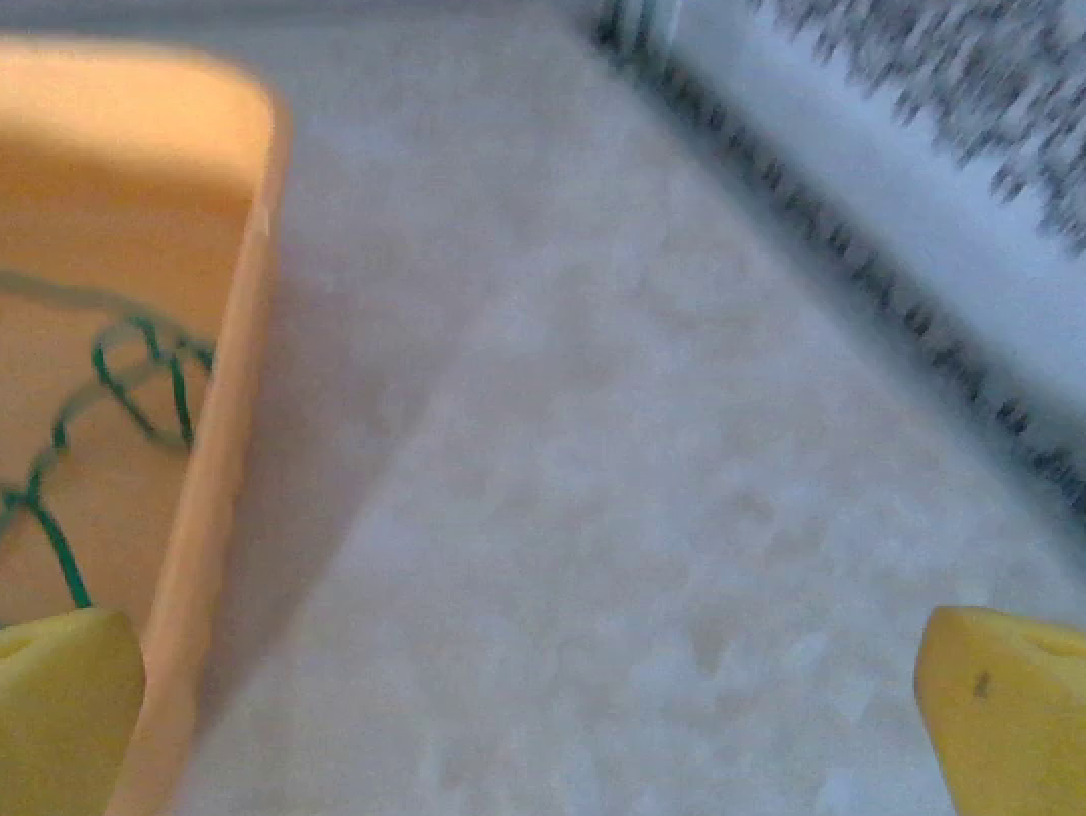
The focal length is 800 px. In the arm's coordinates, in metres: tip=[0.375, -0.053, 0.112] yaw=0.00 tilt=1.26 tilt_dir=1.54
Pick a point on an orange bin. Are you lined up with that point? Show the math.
Orange bin: pixel (75, 164)
Spot straight below the gripper: below the image
Offset right in the image ~ -0.151 m
Offset up in the image ~ 0.199 m
Image right, in the arm's axes = (cos(yaw), sin(yaw)) = (cos(0.00), sin(0.00)) = (1.000, 0.000)
Image up, in the arm's axes = (-sin(yaw), cos(yaw)) = (0.000, 1.000)
Move = offset right * image right + offset up * image up = -0.151 * (1.000, 0.000) + 0.199 * (0.000, 1.000) = (-0.151, 0.199) m
Goal = tip + move = (0.375, -0.053) + (-0.151, 0.199) = (0.224, 0.146) m
Length of the move = sqrt((-0.151)**2 + 0.199**2) = 0.250 m
Lined up (within 0.02 m)? 0.250 >= 0.02, so no
